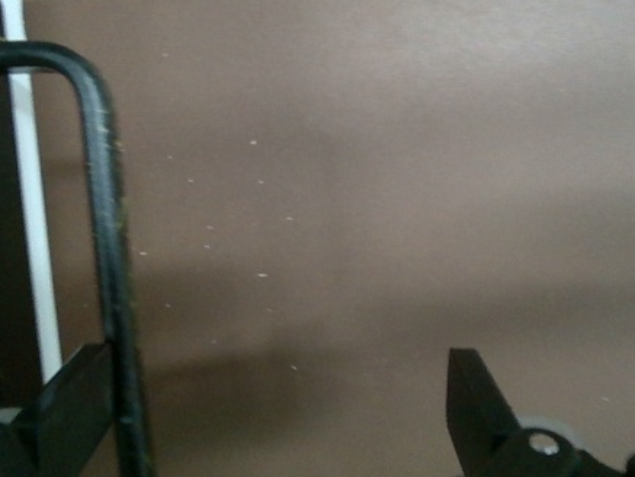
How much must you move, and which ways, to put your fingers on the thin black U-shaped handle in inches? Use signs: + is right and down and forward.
(-2.8, -3.7, 0.0)
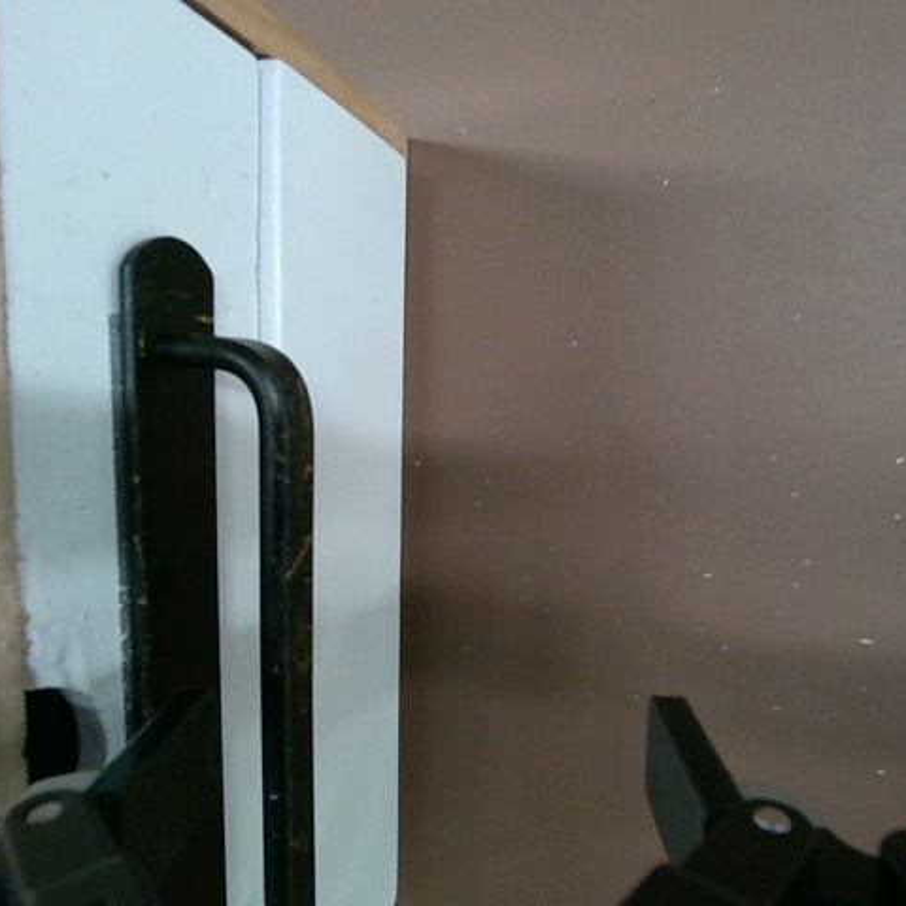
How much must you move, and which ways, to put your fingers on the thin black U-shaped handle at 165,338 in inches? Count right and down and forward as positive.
(-2.2, -3.5, -0.1)
